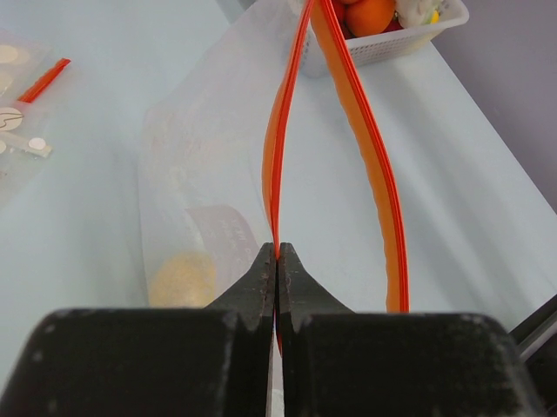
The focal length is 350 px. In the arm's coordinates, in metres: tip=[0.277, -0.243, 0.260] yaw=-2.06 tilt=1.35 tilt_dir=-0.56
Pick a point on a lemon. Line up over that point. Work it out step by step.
Lemon: at (181, 278)
Spot straight below the gripper: (209, 320)
Gap right in the image ≈ -0.033 m
Gap up in the image ≈ 0.043 m
Image right, in the arm's axes = (cos(yaw), sin(yaw)) = (cos(-2.06), sin(-2.06)) = (-0.470, -0.883)
Image up, in the arm's axes = (-sin(yaw), cos(yaw)) = (0.883, -0.470)
Move = gap right * image right + gap up * image up = -0.033 * (-0.470, -0.883) + 0.043 * (0.883, -0.470) = (0.053, 0.009) m
Target = tip + move = (0.277, -0.243) + (0.053, 0.009) = (0.330, -0.234) m
Distance to move = sqrt(0.053^2 + 0.009^2) = 0.054 m
Lined up before the move (within 0.02 m)? 0.054 >= 0.02, so no
